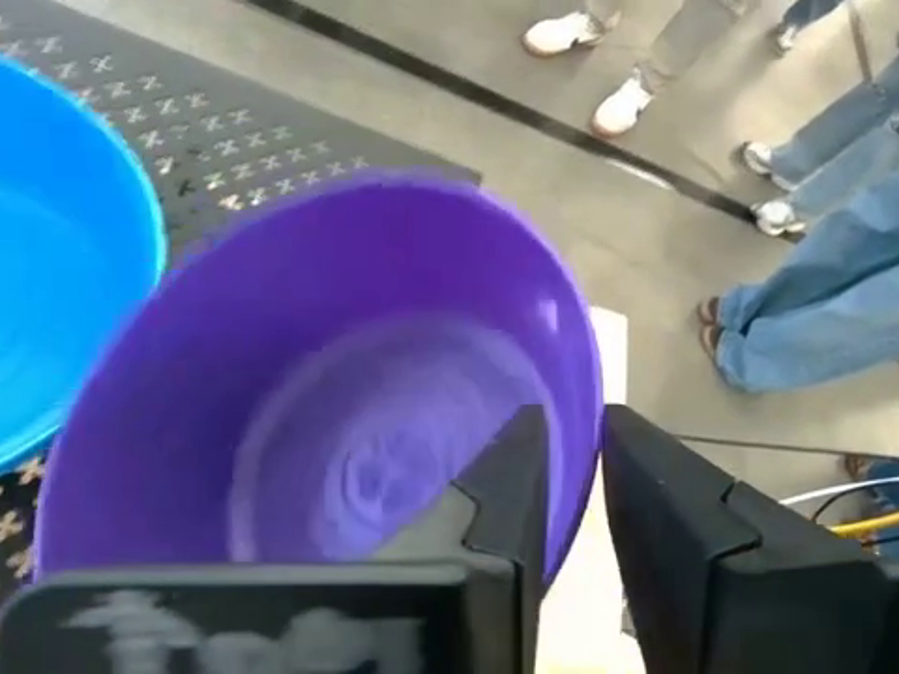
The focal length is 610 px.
The gripper should point straight at the blue bowl at pixel x=17, y=244. How far must it move in each in-plane direction? Tell me briefly. Answer: 16.3 centimetres to the left and 1.8 centimetres up should do it.
Measured only along the gripper's pointing direction, how far away from the fingertips is the blue bowl at pixel x=17, y=244? Tell me briefly. Answer: About 8.2 centimetres, forward only.
Determine whether the gripper is lined up with the purple bowl at pixel x=309, y=375 to a tolerance of 4 centimetres. (Y/N) Answer: N
if the hand moves 2 centimetres straight ahead, does it still fall short of the purple bowl at pixel x=309, y=375
(Y/N) Answer: Y
